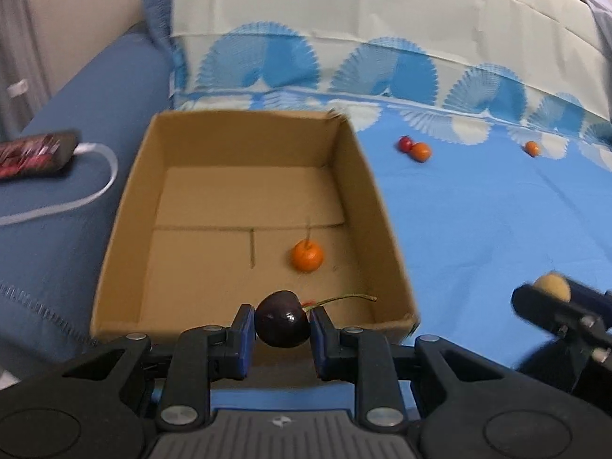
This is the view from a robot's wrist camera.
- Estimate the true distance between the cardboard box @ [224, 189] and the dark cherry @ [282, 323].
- 403 millimetres
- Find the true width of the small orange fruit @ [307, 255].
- 40 millimetres
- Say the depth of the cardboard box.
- 519 millimetres
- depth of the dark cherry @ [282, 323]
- 138 millimetres
